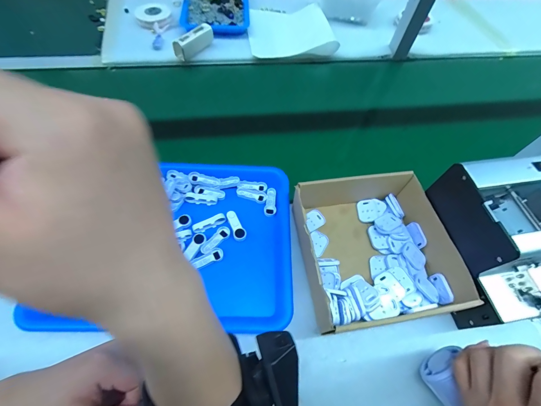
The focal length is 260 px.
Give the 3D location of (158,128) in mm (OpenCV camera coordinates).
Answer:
(-216, -144, 502)

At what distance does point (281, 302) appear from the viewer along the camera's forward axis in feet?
1.129

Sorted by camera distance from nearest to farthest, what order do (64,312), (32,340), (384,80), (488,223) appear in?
1. (64,312)
2. (488,223)
3. (32,340)
4. (384,80)

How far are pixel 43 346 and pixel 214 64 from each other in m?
0.622

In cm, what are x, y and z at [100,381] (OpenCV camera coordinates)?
(-16.2, 17.0, 24.8)

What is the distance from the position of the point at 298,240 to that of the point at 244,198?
111mm

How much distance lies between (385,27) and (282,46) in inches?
12.62

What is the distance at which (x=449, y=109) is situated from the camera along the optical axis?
1.888 ft

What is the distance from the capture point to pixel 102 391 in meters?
0.248

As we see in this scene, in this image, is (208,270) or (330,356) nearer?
(330,356)

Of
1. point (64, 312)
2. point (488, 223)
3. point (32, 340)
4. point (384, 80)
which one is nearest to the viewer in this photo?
point (64, 312)

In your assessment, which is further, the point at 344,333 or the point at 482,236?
the point at 344,333

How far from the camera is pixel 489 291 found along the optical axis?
307mm

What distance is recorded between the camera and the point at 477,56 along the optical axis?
28.68 inches

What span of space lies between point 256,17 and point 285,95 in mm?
232

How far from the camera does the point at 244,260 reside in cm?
38.1

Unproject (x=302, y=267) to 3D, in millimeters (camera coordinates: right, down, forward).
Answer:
(48, 98, 396)

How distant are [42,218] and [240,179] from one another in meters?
0.359

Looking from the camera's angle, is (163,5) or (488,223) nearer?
(488,223)

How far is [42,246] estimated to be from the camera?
8.5cm

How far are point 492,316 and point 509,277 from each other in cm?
5.5

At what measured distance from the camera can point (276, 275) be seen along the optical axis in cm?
36.6

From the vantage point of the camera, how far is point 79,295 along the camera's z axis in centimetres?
9.8
